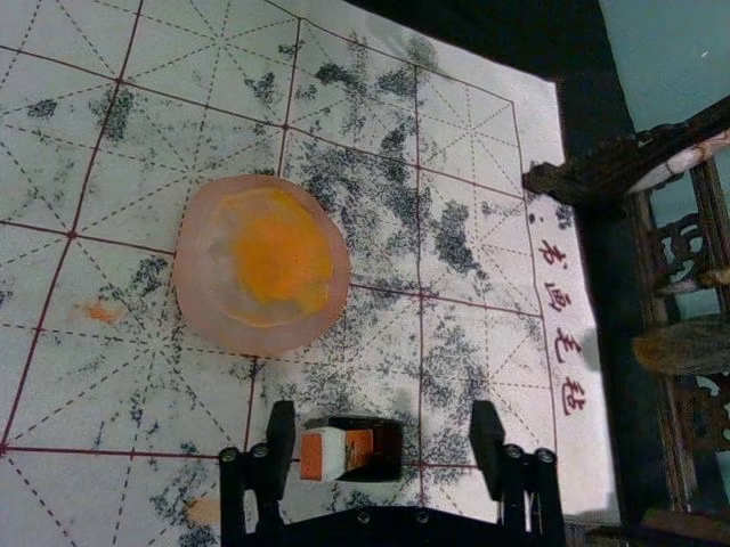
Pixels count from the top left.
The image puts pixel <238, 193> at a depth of twenty-five centimetres.
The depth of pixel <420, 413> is twenty-six centimetres.
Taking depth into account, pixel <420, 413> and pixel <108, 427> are sixteen centimetres apart.
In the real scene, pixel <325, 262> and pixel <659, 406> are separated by twenty-two centimetres, point to point.
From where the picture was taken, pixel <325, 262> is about twenty-six centimetres away.
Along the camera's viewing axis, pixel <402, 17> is thirty-eight centimetres out.
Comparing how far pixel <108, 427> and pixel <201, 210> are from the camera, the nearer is pixel <108, 427>.
